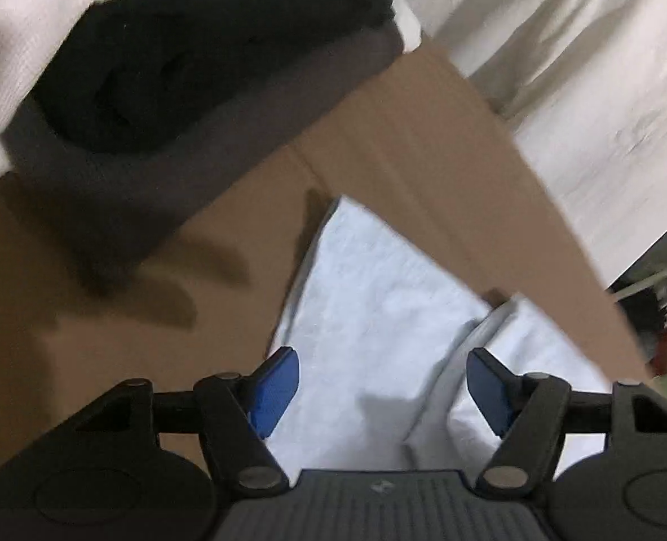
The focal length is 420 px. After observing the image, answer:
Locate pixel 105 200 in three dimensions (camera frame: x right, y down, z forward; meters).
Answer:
(-0.120, -0.037, 0.196)

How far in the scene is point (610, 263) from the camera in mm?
776

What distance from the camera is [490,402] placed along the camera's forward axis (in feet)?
0.365

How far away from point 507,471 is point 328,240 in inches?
9.34

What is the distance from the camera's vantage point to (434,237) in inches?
15.12

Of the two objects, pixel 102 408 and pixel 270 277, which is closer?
pixel 102 408

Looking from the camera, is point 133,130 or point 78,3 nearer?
point 78,3

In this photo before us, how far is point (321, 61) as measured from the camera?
30.1cm

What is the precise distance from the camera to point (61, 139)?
0.603ft

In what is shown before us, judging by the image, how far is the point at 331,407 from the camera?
23.8cm

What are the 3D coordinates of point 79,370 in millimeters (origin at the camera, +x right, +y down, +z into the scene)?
(-115, 43, 160)

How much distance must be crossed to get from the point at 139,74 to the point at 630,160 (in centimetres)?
85.0

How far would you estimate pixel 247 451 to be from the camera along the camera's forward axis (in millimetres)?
74

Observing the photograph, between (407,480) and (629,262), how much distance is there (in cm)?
93.5

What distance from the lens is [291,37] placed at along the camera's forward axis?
0.251 meters

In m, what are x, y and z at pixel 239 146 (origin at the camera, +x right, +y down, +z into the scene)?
(-0.060, -0.078, 0.254)

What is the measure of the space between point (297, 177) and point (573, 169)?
2.157 feet

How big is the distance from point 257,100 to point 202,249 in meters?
0.106

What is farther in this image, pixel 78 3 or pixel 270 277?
pixel 270 277

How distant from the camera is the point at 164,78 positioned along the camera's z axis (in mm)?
189

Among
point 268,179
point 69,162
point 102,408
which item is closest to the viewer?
point 102,408

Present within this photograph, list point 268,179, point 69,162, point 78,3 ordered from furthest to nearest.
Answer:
point 268,179
point 69,162
point 78,3

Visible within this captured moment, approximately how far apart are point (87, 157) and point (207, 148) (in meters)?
0.073
